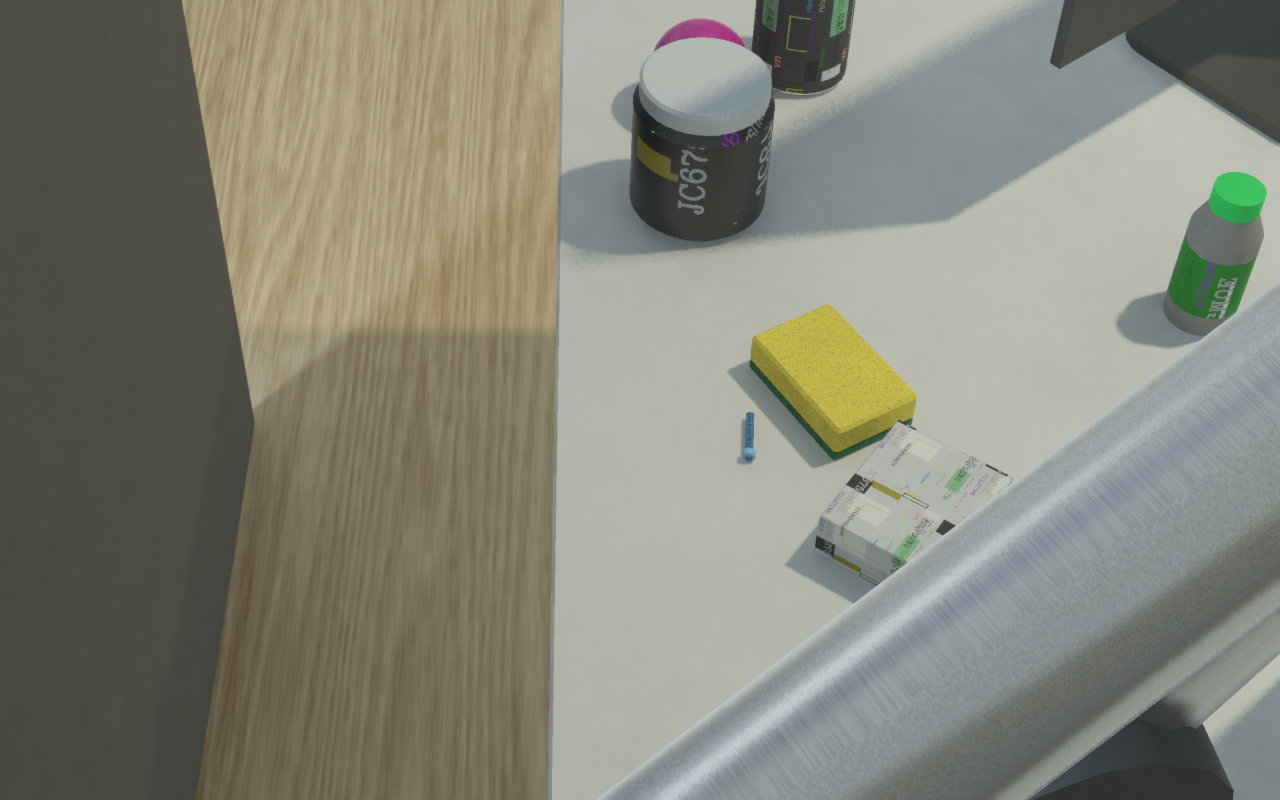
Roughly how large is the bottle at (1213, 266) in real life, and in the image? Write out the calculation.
Real size ≈ 10.4 cm
Endpoints: (1192, 333), (1245, 173)
Size in pixels = √((1245 - 1192)² + (333 - 173)²) = 169 px
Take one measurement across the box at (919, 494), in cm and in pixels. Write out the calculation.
Real size ≈ 9.2 cm
Endpoints: (855, 574), (956, 449)
Size in pixels = √((956 - 855)² + (574 - 449)²) = 161 px
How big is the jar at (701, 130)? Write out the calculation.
Real size ≈ 12.4 cm
Endpoints: (694, 240), (708, 38)
Size in pixels = √((708 - 694)² + (240 - 38)²) = 202 px
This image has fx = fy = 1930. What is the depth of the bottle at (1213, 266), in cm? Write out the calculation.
Distance from the camera = focal length × real size / size in pixels = 1930 × 10.4 / 169 = 118.8 cm
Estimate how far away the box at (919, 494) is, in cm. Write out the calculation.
Distance from the camera = focal length × real size / size in pixels = 1930 × 9.2 / 161 = 110.3 cm
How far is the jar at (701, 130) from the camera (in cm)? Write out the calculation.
Distance from the camera = focal length × real size / size in pixels = 1930 × 12.4 / 202 = 118.5 cm
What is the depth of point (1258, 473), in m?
0.579
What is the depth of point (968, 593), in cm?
58.9
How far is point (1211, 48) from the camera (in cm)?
134.8
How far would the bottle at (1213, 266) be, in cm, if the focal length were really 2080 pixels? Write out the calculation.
Distance from the camera = focal length × real size / size in pixels = 2080 × 10.4 / 169 = 128.0 cm
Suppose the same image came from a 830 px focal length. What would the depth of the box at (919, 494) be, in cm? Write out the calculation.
Distance from the camera = focal length × real size / size in pixels = 830 × 9.2 / 161 = 47.4 cm
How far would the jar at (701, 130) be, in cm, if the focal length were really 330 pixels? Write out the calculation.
Distance from the camera = focal length × real size / size in pixels = 330 × 12.4 / 202 = 20.3 cm
